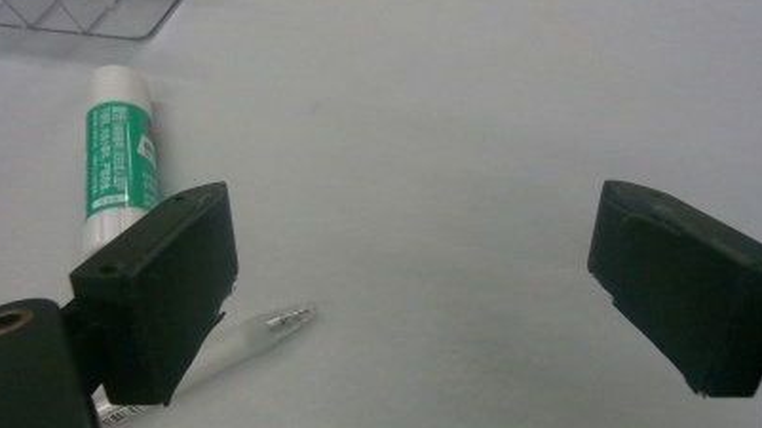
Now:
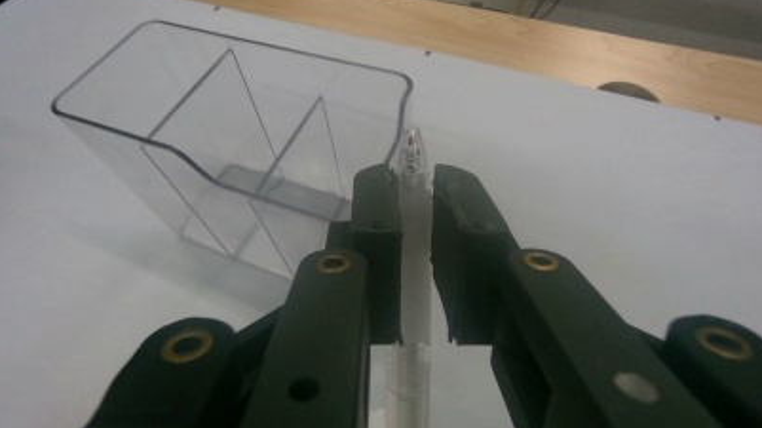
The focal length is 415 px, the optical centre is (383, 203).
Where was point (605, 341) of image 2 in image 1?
on the gripper
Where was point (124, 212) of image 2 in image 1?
out of view
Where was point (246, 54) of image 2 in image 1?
out of view
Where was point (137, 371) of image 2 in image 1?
on the gripper
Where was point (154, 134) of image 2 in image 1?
out of view
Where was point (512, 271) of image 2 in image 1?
on the gripper
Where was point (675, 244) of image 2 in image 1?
out of view
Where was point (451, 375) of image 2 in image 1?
[207, 70]
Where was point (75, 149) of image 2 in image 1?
out of view
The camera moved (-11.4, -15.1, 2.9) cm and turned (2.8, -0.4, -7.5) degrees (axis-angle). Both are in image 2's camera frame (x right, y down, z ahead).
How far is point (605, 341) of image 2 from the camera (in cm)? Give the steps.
Same point in image 1: it moves with the camera, so can't triangulate
Depth ~ 5.5 cm
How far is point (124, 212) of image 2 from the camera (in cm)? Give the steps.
Same point in image 1: out of view, so can't triangulate
Depth ~ 25.1 cm
